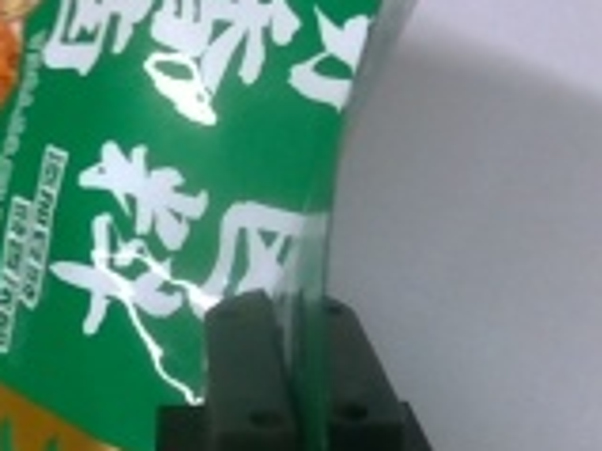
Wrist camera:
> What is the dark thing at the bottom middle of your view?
your gripper's fingers
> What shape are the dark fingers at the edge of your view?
narrower at the tips, wider at the base
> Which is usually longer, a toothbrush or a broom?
a broom
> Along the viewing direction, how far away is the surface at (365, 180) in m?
~0.161 m
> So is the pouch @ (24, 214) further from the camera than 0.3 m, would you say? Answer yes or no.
no
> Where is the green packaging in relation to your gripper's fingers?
The edge of the green packaging is between your gripper's two fingers.
